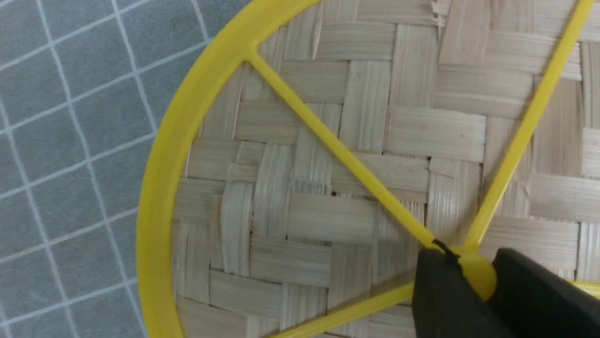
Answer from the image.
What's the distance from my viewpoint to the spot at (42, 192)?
27.6cm.
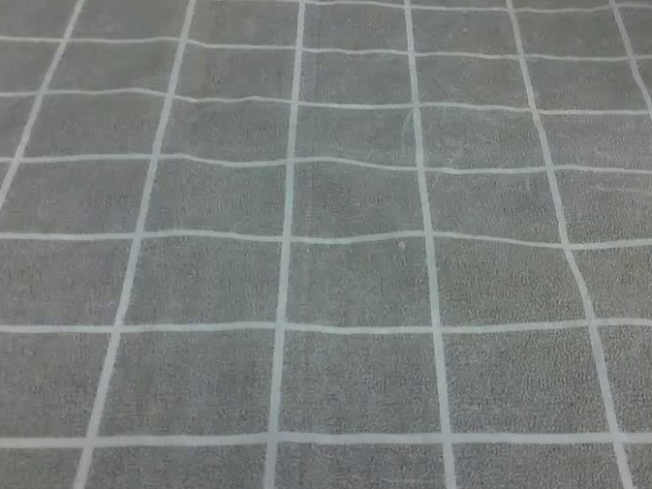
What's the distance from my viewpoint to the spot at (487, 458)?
23.0cm.
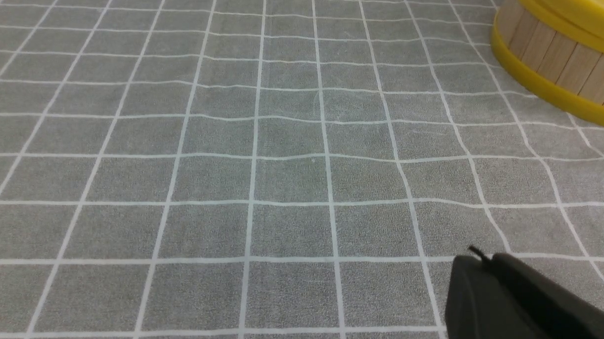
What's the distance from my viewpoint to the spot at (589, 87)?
32.9cm.
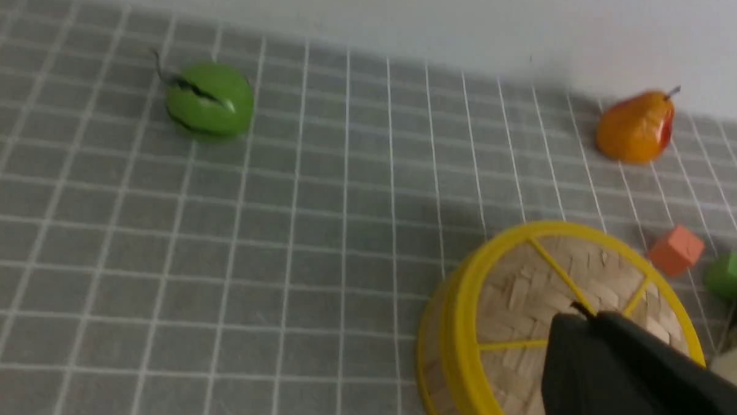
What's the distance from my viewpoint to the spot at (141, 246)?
40.8cm.
